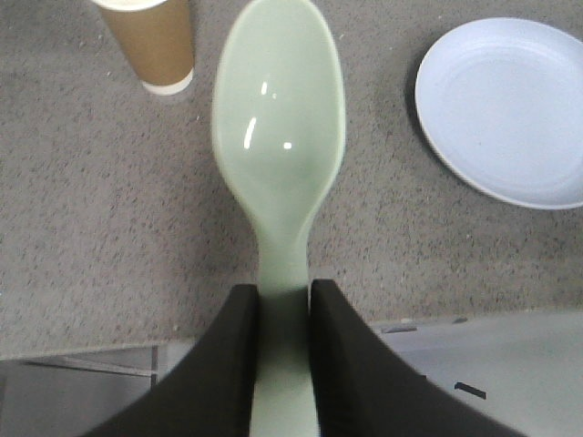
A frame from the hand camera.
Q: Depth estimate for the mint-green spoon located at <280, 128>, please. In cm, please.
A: 15.1
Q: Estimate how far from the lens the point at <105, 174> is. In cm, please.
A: 43.5
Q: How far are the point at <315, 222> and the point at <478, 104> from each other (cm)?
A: 21.8
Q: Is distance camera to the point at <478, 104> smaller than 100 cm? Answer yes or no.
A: Yes.
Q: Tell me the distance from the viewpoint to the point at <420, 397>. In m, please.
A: 0.068
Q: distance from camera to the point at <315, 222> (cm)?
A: 42.2
